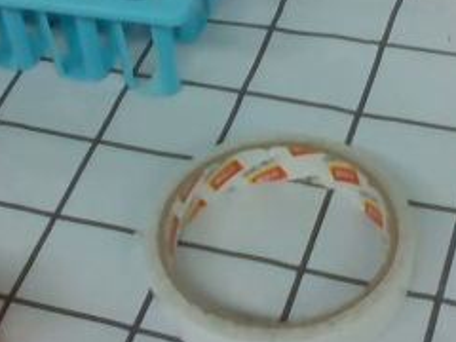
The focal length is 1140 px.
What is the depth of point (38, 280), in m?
0.417
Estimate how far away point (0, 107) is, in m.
0.477
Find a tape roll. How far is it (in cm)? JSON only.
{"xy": [242, 341], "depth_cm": 37.3}
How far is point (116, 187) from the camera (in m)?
0.443
